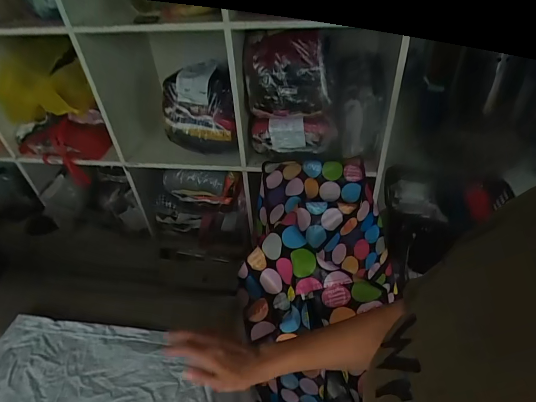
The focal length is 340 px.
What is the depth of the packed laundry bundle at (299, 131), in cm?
107.9
